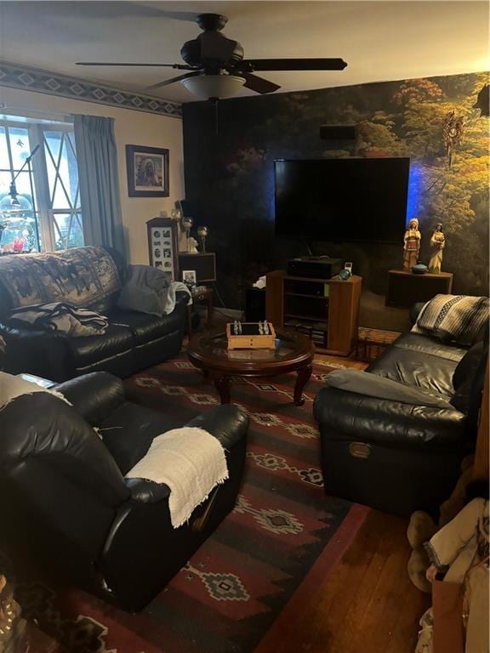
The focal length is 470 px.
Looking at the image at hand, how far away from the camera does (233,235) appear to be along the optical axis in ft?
18.2

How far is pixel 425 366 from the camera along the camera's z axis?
3.06m

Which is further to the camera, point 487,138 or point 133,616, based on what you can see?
point 487,138

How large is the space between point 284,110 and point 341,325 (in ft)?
7.68

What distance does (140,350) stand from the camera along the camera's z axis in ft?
12.9

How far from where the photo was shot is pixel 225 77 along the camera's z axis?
2484mm

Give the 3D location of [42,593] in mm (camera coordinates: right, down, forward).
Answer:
(-807, 1060, 1870)

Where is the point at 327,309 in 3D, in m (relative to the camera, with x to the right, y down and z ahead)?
(0.82, -0.18, 4.72)

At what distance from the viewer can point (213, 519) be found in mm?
2129

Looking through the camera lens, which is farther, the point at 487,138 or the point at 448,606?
the point at 487,138

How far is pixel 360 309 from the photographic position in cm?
493

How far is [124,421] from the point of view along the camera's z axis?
237 centimetres

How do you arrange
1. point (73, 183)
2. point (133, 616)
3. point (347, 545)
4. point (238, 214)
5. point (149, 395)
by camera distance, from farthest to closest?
point (238, 214), point (73, 183), point (149, 395), point (347, 545), point (133, 616)

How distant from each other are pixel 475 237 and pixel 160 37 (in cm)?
307

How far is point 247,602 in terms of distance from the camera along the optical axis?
6.00ft

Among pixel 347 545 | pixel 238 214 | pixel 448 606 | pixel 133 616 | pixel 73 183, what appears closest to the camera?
pixel 448 606

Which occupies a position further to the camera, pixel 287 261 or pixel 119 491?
pixel 287 261

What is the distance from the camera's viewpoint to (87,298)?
13.4 feet

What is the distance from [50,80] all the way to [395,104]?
10.1 feet

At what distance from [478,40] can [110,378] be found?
315cm

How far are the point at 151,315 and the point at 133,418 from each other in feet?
6.09

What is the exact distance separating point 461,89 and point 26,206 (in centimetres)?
398

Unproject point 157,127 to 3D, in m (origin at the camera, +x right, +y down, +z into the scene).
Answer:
(-0.98, -2.23, 5.27)
